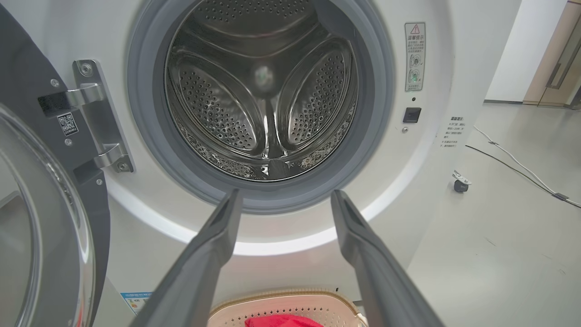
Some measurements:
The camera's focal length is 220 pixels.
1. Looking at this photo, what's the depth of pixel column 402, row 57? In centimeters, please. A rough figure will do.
It's about 25 cm away.
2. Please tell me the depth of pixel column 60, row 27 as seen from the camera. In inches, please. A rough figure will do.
It's roughly 8 in from the lens.
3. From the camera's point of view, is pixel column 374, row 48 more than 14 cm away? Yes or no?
Yes
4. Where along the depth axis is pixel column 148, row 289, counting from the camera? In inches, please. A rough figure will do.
Its depth is about 16 in.
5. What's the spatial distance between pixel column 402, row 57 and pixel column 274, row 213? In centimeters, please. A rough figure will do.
It comes to 27 cm.
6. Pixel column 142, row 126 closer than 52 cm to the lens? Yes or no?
Yes
